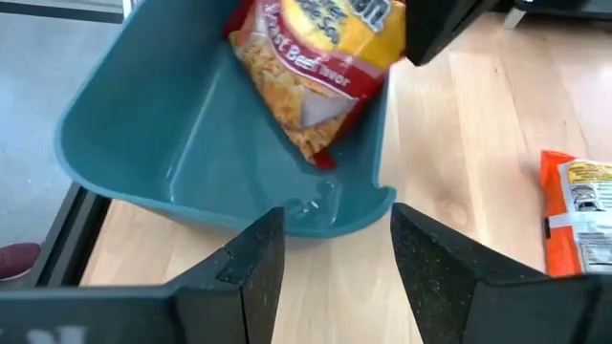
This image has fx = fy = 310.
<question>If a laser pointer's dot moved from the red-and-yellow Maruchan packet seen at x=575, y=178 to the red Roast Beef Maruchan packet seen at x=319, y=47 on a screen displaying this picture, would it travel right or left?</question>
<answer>left</answer>
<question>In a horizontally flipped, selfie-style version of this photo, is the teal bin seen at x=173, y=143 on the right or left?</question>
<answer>right</answer>
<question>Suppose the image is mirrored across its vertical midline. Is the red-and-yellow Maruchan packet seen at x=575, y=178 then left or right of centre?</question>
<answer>left</answer>
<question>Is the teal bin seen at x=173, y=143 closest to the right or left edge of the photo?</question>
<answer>left</answer>
